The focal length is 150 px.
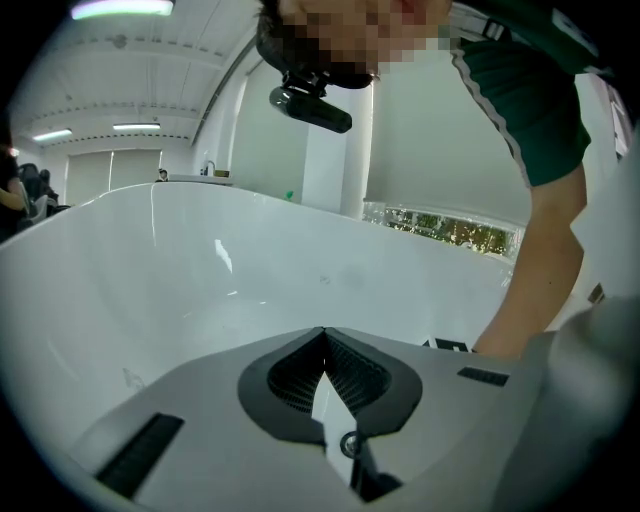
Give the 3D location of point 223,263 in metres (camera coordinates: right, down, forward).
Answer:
(-0.437, 0.034, 0.617)

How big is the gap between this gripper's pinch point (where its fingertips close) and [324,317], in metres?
0.401

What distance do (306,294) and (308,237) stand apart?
0.199 m

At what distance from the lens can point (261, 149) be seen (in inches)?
42.76

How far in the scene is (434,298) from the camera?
0.320 metres

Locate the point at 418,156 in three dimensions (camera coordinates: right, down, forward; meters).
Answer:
(0.396, -0.400, 0.478)

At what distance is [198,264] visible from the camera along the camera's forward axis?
0.556m

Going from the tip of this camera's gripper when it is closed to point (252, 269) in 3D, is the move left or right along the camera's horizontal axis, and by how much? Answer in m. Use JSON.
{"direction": "left", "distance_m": 0.301}

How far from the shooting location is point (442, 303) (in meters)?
0.309

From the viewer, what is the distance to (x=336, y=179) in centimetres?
59.5

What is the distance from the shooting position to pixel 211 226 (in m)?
0.602

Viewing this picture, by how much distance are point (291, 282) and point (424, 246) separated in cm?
44.4

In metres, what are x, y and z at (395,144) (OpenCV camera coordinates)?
(0.322, -0.476, 0.518)

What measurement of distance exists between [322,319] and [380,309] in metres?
0.196

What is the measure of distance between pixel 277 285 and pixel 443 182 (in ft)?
2.511

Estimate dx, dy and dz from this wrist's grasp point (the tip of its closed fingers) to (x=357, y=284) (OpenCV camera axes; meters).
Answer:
(0.100, 0.029, 0.314)

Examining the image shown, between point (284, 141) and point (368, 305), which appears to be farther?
point (284, 141)

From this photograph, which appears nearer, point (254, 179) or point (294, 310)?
point (294, 310)

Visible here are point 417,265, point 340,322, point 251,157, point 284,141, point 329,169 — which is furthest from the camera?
point 251,157

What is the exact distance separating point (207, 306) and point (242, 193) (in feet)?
1.737

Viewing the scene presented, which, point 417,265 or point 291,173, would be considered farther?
point 291,173

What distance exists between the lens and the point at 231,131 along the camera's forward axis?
1.287 meters

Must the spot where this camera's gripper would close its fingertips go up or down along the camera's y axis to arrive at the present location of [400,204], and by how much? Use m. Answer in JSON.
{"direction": "up", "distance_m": 0.261}

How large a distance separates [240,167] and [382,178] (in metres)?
1.395

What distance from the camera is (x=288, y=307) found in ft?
1.846

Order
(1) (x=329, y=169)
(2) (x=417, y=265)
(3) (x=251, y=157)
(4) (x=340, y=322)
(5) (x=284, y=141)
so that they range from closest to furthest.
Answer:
(2) (x=417, y=265)
(4) (x=340, y=322)
(1) (x=329, y=169)
(5) (x=284, y=141)
(3) (x=251, y=157)

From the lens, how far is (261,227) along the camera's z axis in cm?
59.8
